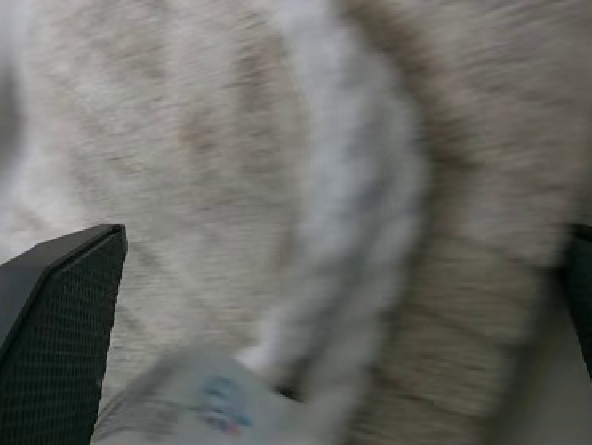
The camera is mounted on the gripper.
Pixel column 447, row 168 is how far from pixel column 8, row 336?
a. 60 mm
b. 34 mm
a. 60 mm
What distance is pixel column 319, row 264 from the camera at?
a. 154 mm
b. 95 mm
b. 95 mm
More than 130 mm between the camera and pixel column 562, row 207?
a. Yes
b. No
b. No
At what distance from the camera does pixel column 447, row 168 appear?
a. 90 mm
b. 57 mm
a. 90 mm
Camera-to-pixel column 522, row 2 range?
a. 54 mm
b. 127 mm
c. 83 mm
c. 83 mm
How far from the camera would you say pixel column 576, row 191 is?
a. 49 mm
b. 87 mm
b. 87 mm
